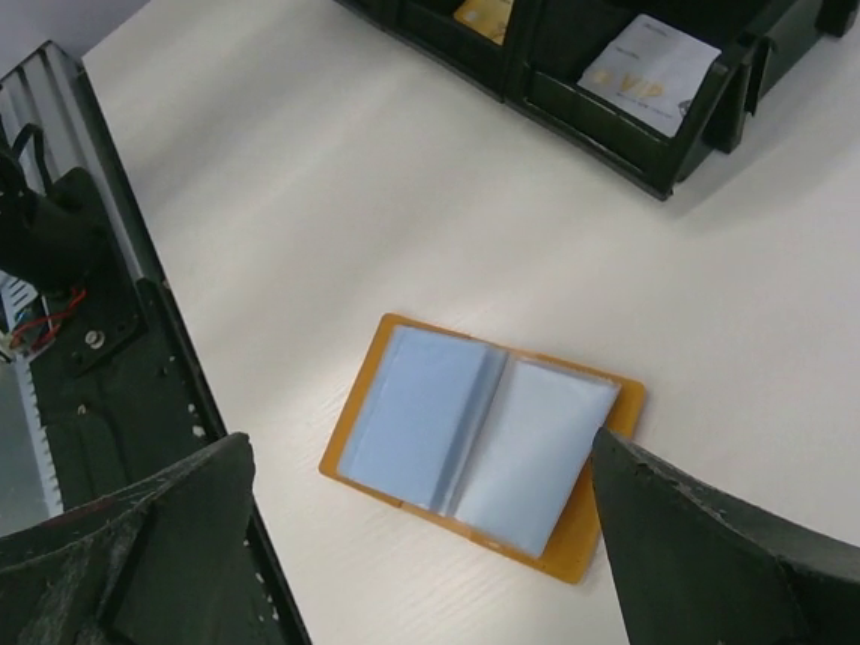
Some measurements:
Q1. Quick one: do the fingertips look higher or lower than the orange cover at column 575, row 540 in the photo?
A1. higher

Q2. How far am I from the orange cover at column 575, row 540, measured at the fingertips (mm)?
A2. 163 mm

